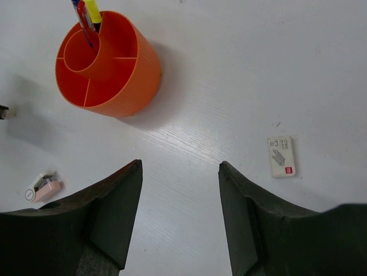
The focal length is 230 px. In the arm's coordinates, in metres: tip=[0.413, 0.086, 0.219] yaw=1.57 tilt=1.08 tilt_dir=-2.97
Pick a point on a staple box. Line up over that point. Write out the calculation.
Staple box: pixel (281, 155)
Where the gripper would land: (226, 172)
Offset right in the image ≈ 0.078 m
Offset up in the image ≈ 0.021 m
Image right, in the arm's axes = (cos(yaw), sin(yaw)) = (cos(1.57), sin(1.57)) = (0.001, 1.000)
Image up, in the arm's axes = (-sin(yaw), cos(yaw)) = (-1.000, 0.001)
Move = offset right × image right + offset up × image up = 0.078 × (0.001, 1.000) + 0.021 × (-1.000, 0.001) = (-0.021, 0.078) m
New position = tip + move = (0.413, 0.086) + (-0.021, 0.078) = (0.392, 0.164) m
Distance to move = √((-0.021)² + 0.078²) = 0.081 m
Lined up to begin with (within 0.02 m)? 0.081 ≥ 0.02, so no
